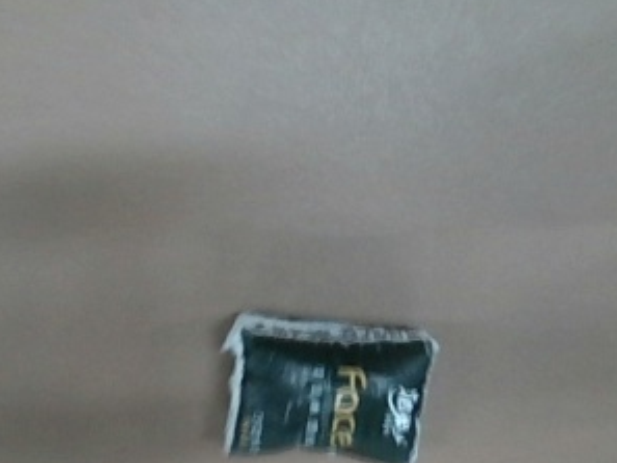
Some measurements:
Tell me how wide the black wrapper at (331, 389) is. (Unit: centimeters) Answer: 5.3 cm
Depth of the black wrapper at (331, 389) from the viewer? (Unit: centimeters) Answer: 31.9 cm
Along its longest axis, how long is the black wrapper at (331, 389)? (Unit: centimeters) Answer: 7.7 cm
